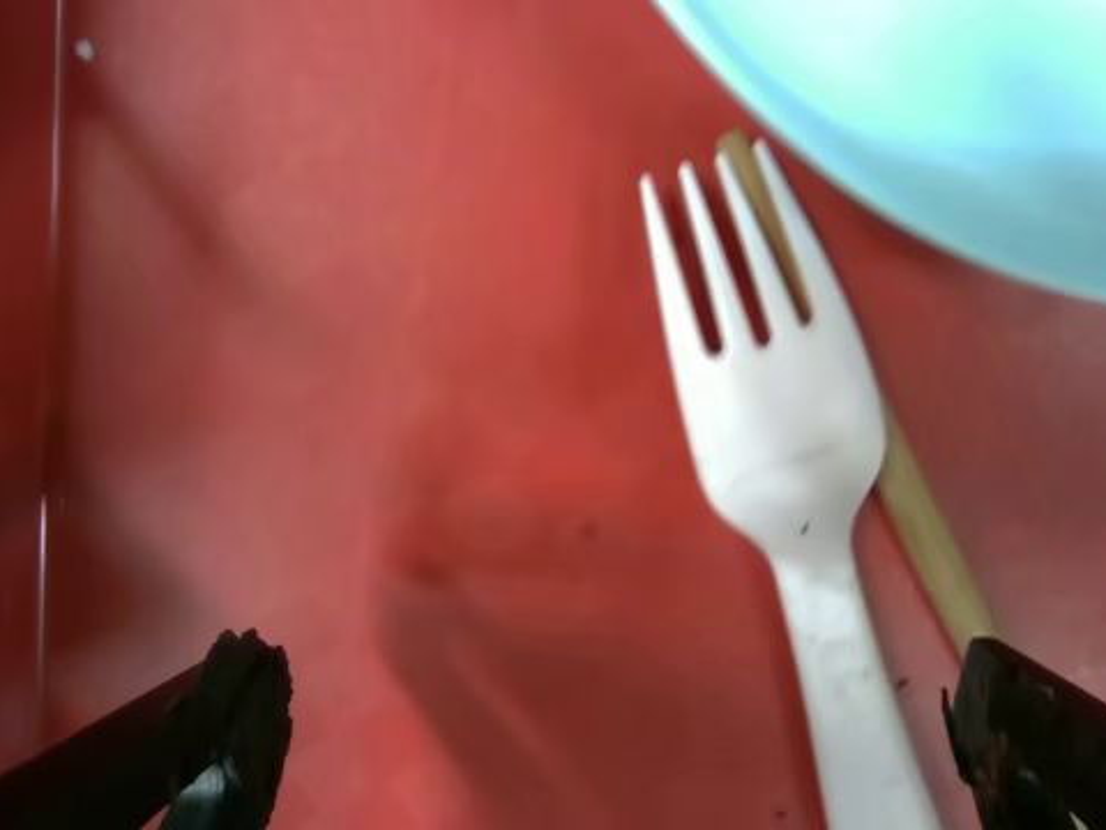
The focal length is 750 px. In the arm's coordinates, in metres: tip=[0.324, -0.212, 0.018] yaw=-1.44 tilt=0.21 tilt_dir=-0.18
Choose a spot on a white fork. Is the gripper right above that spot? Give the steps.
White fork: pixel (777, 400)
Going straight down, the gripper lands at: (608, 587)
Error right in the picture ≈ 0.023 m
Error up in the picture ≈ 0.032 m
Picture right, in the arm's axes = (cos(yaw), sin(yaw)) = (cos(-1.44), sin(-1.44)) = (0.130, -0.991)
Picture up, in the arm's axes = (-sin(yaw), cos(yaw)) = (0.991, 0.130)
Move = error right · picture right + error up · picture up = 0.023 · (0.130, -0.991) + 0.032 · (0.991, 0.130) = (0.035, -0.019) m
New position = tip + move = (0.324, -0.212) + (0.035, -0.019) = (0.359, -0.231) m
Length of the move = √(0.035² + (-0.019)²) = 0.040 m
Lined up (within 0.02 m)? 0.040 ≥ 0.02, so no
